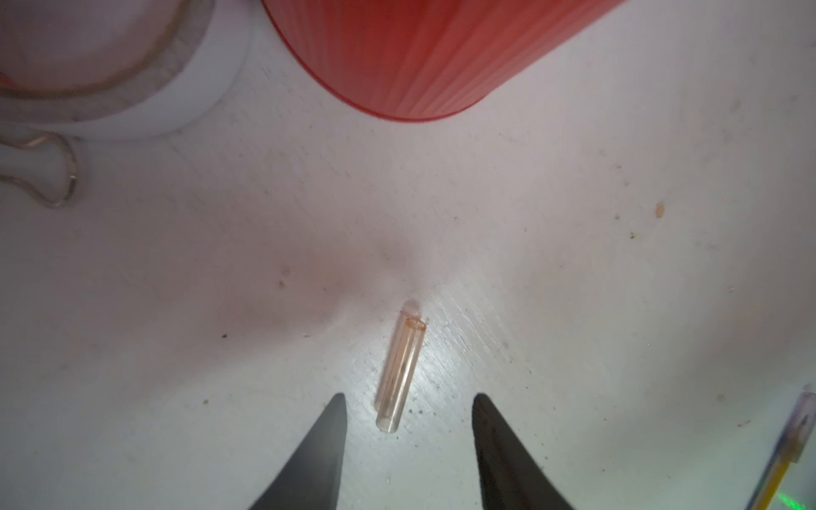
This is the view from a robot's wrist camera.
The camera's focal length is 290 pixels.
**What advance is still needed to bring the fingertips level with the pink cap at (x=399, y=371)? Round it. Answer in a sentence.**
To be level with the pink cap at (x=399, y=371), the gripper must still advance 3 cm.

